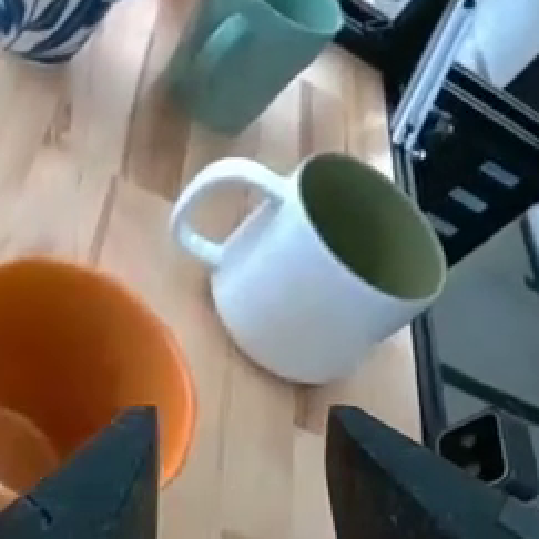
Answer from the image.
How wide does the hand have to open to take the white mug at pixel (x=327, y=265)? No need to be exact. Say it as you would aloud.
One hundred nineteen millimetres.
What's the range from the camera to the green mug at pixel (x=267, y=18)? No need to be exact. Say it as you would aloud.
Four hundred twenty-five millimetres.
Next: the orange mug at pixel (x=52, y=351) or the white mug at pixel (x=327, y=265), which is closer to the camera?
The orange mug.
